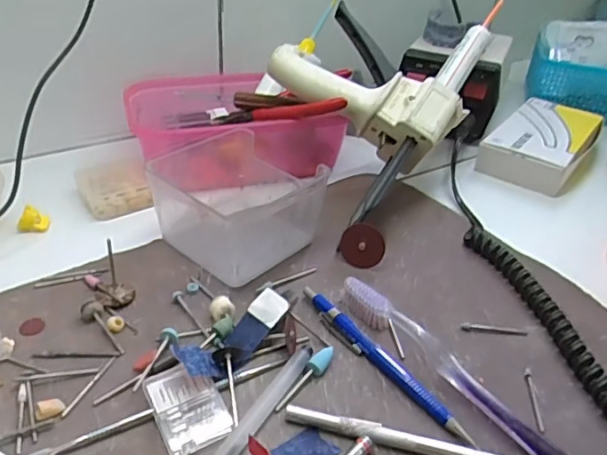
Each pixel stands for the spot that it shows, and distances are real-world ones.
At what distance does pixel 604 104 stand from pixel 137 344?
0.557m

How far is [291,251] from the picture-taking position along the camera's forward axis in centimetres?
39.2

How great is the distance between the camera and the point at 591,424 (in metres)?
0.297

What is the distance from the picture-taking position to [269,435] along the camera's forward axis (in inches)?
10.99

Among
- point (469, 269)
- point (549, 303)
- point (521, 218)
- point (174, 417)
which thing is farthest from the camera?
point (521, 218)

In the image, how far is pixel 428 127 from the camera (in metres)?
0.424

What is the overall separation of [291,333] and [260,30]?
53.3cm

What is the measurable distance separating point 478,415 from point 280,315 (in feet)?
0.401

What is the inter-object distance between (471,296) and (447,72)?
0.647 ft

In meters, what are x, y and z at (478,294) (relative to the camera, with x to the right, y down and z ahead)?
(0.122, 0.047, 0.379)

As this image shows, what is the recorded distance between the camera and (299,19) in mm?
720

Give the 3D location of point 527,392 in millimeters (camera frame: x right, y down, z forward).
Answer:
(128, 94, 311)

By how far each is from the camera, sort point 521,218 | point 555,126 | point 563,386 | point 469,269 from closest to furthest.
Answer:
point 563,386 → point 469,269 → point 521,218 → point 555,126

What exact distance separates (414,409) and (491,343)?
76mm

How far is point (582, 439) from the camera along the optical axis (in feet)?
0.952

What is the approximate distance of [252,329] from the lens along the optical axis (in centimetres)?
32.2

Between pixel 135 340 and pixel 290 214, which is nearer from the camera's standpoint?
pixel 135 340

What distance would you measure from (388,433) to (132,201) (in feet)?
0.895

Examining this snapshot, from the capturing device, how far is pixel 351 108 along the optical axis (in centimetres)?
43.6

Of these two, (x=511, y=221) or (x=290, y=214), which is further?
(x=511, y=221)

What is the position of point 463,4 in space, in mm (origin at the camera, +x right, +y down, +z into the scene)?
(221, -308, 757)

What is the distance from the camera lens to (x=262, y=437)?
0.911 feet

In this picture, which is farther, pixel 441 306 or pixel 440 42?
pixel 440 42
